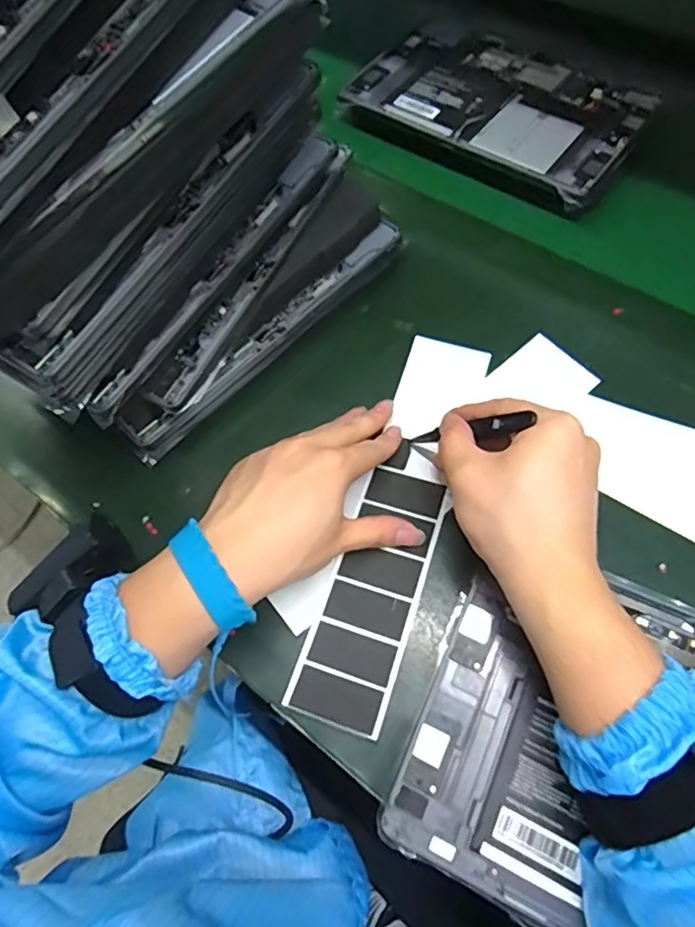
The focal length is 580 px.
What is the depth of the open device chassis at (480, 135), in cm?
53.6
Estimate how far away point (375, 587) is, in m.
0.358
